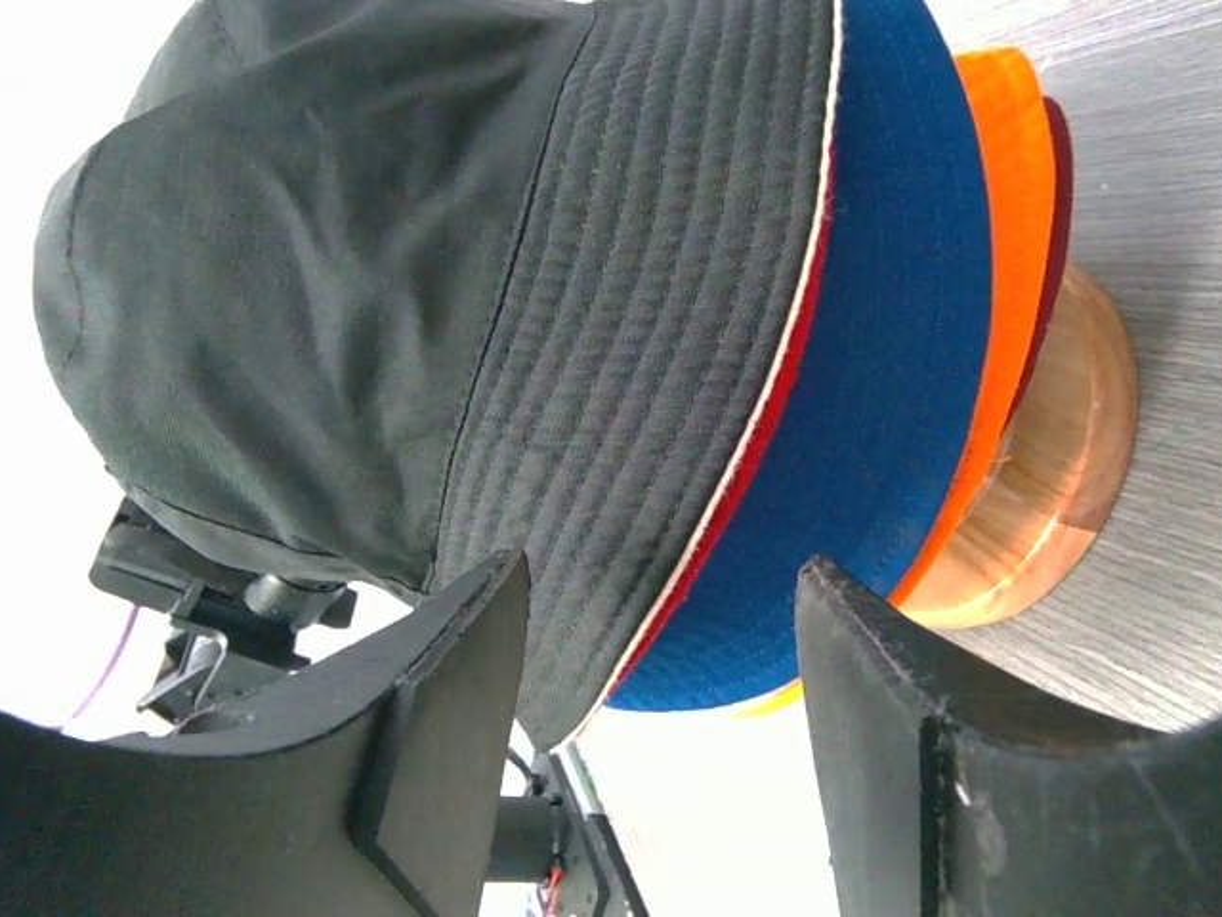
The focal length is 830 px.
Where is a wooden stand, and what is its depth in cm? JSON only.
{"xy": [1039, 511], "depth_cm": 27.4}
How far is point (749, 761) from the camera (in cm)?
43.9
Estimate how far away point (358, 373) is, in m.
0.17
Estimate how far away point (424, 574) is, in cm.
19.5
